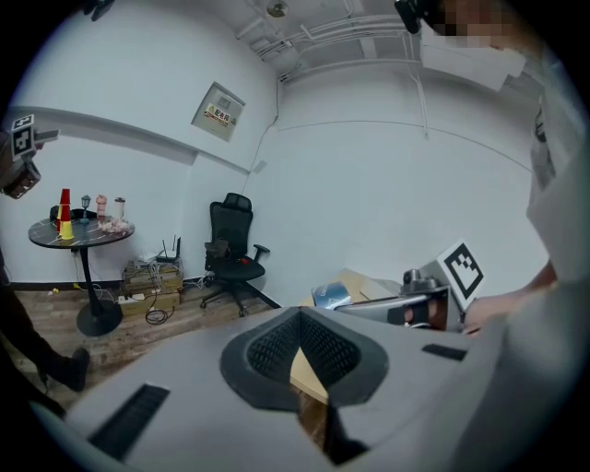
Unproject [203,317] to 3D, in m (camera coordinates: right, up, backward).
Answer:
(-0.864, -0.761, -1.036)

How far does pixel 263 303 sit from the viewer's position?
1.566m

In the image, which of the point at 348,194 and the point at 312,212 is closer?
the point at 348,194

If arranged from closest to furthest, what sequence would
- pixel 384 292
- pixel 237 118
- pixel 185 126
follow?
pixel 384 292 → pixel 185 126 → pixel 237 118

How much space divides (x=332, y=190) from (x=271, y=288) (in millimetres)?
1241

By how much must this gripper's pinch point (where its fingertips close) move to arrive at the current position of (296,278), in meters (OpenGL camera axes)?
(-0.008, -0.385, -1.262)

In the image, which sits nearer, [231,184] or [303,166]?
[303,166]

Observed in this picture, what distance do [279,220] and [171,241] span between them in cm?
123.3

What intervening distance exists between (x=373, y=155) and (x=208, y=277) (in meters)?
2.203

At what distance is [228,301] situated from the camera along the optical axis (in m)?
1.380

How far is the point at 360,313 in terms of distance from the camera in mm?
126

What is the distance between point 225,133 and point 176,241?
133.0cm

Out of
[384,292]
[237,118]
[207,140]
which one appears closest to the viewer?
[384,292]

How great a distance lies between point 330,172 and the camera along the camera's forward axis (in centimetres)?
123.1

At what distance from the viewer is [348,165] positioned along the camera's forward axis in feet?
3.746

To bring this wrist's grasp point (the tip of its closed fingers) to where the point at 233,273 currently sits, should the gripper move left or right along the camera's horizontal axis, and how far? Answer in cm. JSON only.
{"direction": "left", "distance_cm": 58.6}

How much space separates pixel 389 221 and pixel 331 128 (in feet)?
3.679

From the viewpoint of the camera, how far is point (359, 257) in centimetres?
107.7

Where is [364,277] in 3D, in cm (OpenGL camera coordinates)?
(52.9, -32.0, -99.0)

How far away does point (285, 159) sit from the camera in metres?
1.512

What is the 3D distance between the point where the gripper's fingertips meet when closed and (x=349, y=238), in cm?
110.8

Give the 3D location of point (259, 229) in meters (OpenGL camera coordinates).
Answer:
(-0.450, 0.083, -1.660)

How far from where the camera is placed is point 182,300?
111.1 centimetres

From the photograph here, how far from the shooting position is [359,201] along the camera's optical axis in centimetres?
109.0

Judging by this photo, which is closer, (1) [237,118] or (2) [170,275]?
(2) [170,275]

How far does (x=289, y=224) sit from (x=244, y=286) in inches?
43.64

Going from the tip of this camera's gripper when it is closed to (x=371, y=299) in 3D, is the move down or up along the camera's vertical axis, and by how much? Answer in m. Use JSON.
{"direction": "down", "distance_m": 0.258}
